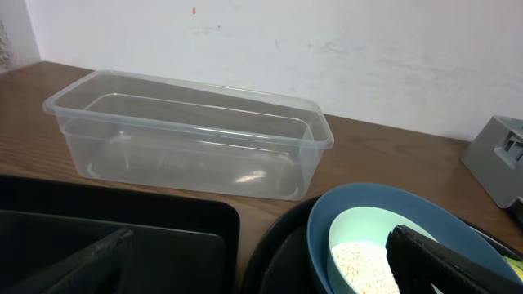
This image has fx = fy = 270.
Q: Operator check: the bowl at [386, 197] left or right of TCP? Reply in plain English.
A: Relative to my fingers, the bowl at [386, 197] is on my right.
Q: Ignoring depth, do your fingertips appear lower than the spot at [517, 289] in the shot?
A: No.
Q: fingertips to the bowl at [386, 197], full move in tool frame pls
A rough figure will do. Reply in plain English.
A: The fingertips will meet the bowl at [386, 197] after a gripper-frame move of 6 inches right, 5 inches down and 8 inches forward.
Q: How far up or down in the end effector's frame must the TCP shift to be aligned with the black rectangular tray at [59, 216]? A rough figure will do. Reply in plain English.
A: The up/down offset of the black rectangular tray at [59, 216] from the tool axis, in gripper coordinates, is 4 inches down.
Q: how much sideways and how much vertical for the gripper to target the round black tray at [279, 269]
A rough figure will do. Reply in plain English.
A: To face the round black tray at [279, 269] head-on, the hand should translate 1 inch right and 6 inches down.
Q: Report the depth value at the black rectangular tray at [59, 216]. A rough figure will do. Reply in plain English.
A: In camera coordinates, the black rectangular tray at [59, 216] has a depth of 11 inches.
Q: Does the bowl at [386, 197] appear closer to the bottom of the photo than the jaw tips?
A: No.
